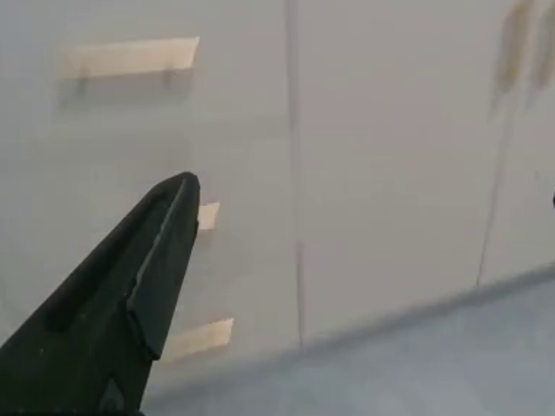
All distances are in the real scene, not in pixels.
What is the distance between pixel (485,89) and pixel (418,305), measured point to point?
483 mm
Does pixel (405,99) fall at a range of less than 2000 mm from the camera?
yes
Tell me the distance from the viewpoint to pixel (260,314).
850 mm
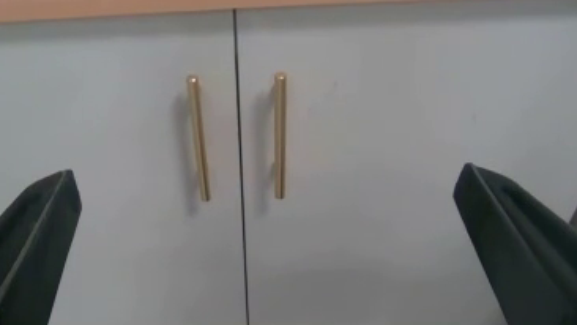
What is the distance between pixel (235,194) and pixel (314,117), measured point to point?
127 mm
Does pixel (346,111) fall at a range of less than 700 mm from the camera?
yes
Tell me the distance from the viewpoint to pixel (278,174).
529 mm
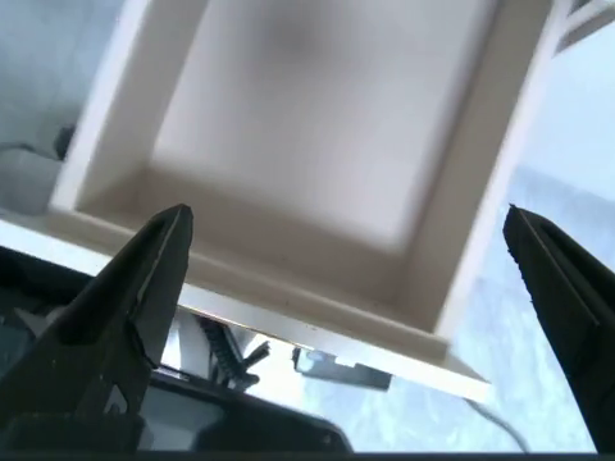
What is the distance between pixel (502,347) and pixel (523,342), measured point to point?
47 mm
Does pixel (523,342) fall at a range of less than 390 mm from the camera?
no
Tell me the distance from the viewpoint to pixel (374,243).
504 mm
